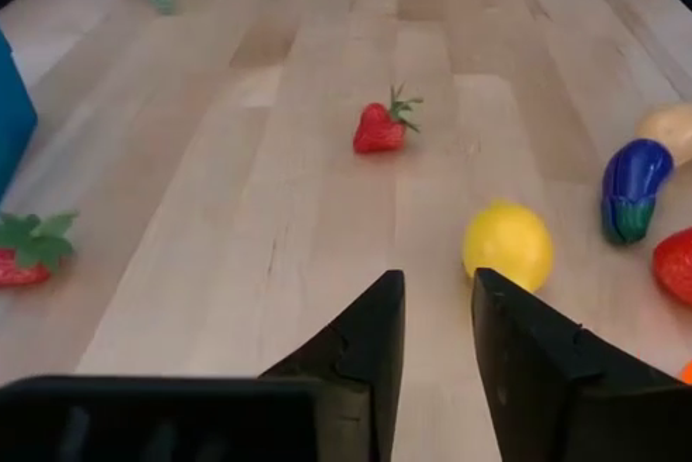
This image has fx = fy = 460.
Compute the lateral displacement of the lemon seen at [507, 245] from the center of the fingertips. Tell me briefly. Estimate: 0.042 metres to the right.
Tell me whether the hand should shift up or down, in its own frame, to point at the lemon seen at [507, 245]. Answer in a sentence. The gripper should go down.
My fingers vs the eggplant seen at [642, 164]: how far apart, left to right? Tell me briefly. 0.136 metres to the right, more or less.
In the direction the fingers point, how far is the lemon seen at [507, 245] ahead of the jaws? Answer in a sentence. It's 0.094 metres.
